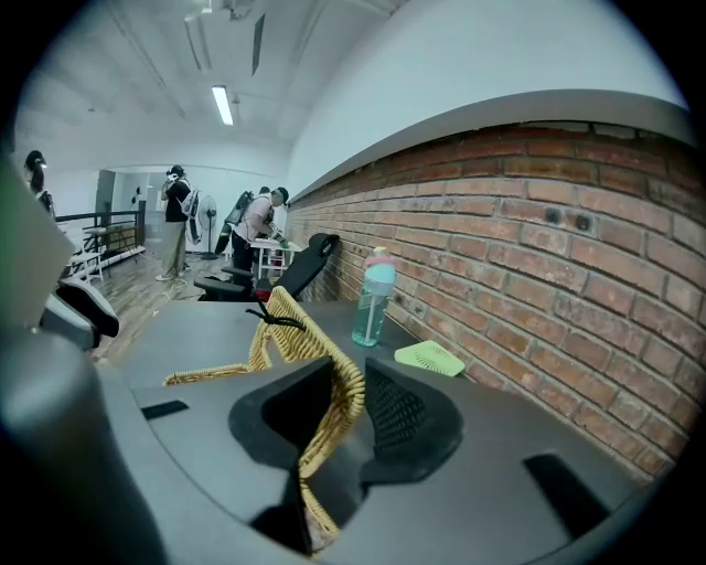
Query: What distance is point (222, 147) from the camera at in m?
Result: 2.78 m
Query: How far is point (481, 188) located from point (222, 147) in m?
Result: 5.14 m
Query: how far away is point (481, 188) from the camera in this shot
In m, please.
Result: 0.36 m
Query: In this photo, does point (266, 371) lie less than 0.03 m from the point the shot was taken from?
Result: No
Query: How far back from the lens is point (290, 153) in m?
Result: 3.52 m
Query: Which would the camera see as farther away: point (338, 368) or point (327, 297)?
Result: Point (327, 297)
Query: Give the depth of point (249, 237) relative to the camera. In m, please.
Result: 1.73 m
